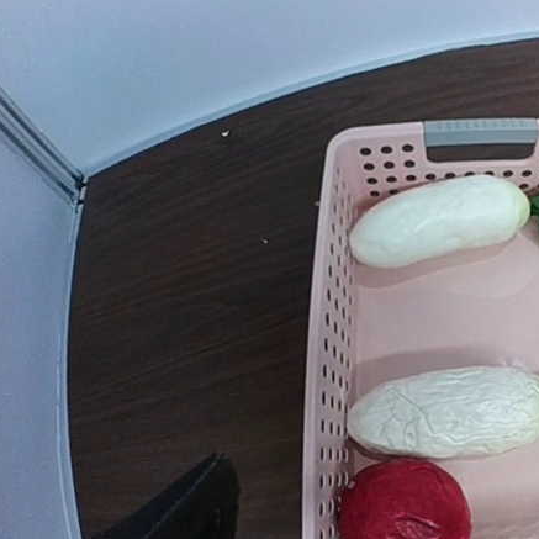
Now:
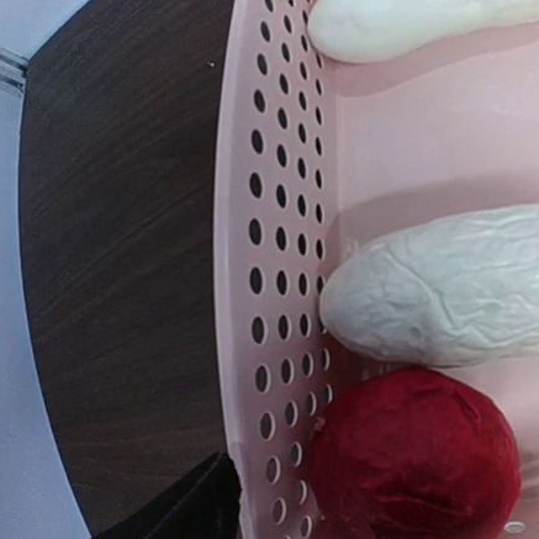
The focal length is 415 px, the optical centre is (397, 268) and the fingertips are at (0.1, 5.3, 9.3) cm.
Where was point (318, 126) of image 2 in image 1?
[350, 307]
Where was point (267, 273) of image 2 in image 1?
[327, 395]
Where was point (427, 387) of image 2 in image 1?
[418, 466]
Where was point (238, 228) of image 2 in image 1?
[319, 368]
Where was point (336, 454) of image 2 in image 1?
[364, 501]
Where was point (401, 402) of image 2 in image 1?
[404, 473]
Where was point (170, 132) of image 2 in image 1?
[230, 286]
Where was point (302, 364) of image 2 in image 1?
[336, 453]
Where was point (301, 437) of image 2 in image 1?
[334, 497]
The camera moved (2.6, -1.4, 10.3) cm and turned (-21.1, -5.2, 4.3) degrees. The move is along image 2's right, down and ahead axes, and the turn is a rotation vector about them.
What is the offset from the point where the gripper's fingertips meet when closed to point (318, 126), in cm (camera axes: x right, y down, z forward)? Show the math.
Match in image 1: (350, 307)
Lens distortion: small
With the camera's turn undone = (350, 307) rotated by (21.1, 5.2, -4.3) degrees = (385, 154)
Parallax in x = 385 - 318 = 67 px
Pixels from centre = 385 - 397 = -12 px
Depth = (focal length * move right - pixels from centre * move ahead) / parallax = (415 * 2.6 - (-12) * 10.3) / 67 = (1079 - (-123.6)) / 67 = 1202.6 / 67 = 17.9 cm
Right of the camera: about -3.6 cm
Down from the camera: about -6.4 cm
From the fingertips = (right, down, depth) - fingertips = (-3.6, -6.4, 17.9) - (0.1, 5.3, 9.3) = (-3.7, -11.7, 8.6) cm
Would closing now pinch that exact spot? no
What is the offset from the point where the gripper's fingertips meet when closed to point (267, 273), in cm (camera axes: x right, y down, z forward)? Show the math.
Match in image 1: (327, 395)
Lens distortion: small
With the camera's turn undone = (327, 395) rotated by (21.1, 5.2, -4.3) degrees = (371, 241)
Parallax in x = 371 - 267 = 104 px
Pixels from centre = 371 - 397 = -26 px
Depth = (focal length * move right - pixels from centre * move ahead) / parallax = (415 * 2.6 - (-26) * 10.3) / 104 = (1079 - (-267.8)) / 104 = 1346.8 / 104 = 12.9 cm
Right of the camera = (x - centre x) * depth / focal length = (267 - 397) * 12.9 / 415 = -4.0 cm
Down from the camera = (y - centre y) * depth / focal length = (273 - 268) * 12.9 / 415 = 0.2 cm
From the fingertips = (right, down, depth) - fingertips = (-4.0, 0.2, 12.9) - (0.1, 5.3, 9.3) = (-4.1, -5.1, 3.6) cm
Would closing now pinch that exact spot? no
